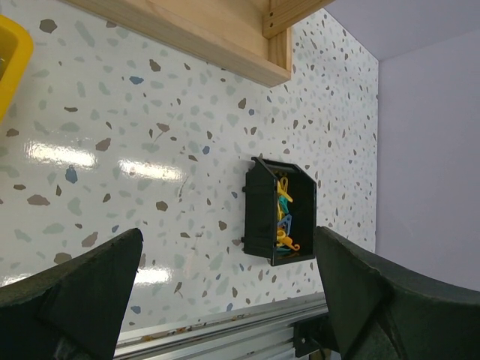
On which side, left or right, of the fingers is the yellow tray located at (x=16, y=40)?
left
What's the distance to the yellow tray from the camera position? (Unit: centimeters) Digits only.
26.5
